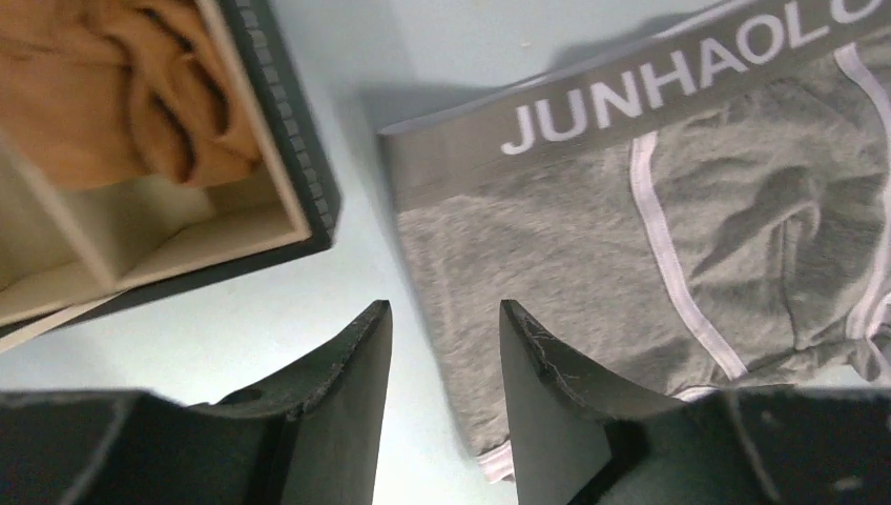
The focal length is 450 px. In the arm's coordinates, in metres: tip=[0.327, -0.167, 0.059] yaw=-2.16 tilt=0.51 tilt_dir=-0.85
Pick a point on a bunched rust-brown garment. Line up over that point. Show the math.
Bunched rust-brown garment: pixel (137, 95)
Going straight down, the gripper lands at: (428, 254)
Offset right in the picture ≈ -0.077 m
Offset up in the picture ≈ 0.069 m
Picture right, in the arm's axes = (cos(yaw), sin(yaw)) = (cos(-2.16), sin(-2.16)) = (-0.556, -0.831)
Picture up, in the arm's axes = (-sin(yaw), cos(yaw)) = (0.831, -0.556)
Move = offset right · picture right + offset up · picture up = -0.077 · (-0.556, -0.831) + 0.069 · (0.831, -0.556) = (0.100, 0.026) m
Target = tip + move = (0.327, -0.167) + (0.100, 0.026) = (0.427, -0.141) m
Distance to move = √(0.100² + 0.026²) = 0.103 m
Lined up before the move (within 0.02 m)? 0.103 ≥ 0.02, so no
